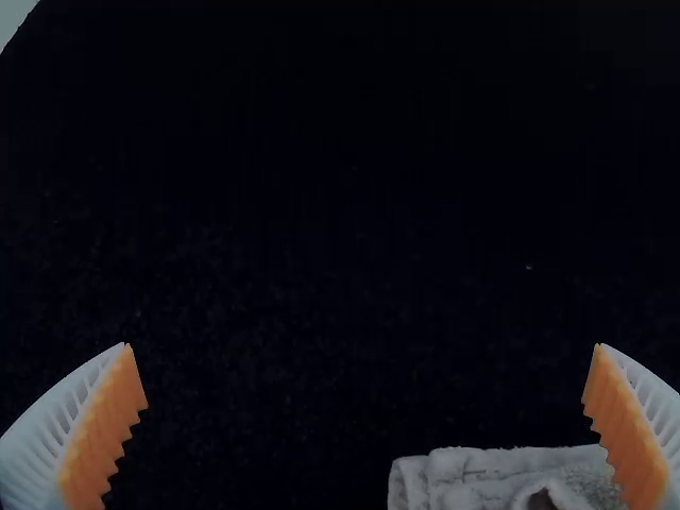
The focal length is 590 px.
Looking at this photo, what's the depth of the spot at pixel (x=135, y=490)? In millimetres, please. 180 millimetres
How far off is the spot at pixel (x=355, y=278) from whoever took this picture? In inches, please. 9.7 inches
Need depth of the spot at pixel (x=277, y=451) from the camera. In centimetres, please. 20.1 centimetres
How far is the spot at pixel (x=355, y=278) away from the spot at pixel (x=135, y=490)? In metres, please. 0.127 metres
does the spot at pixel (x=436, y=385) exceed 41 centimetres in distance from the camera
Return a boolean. false
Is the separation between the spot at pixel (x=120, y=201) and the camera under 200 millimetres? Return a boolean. false
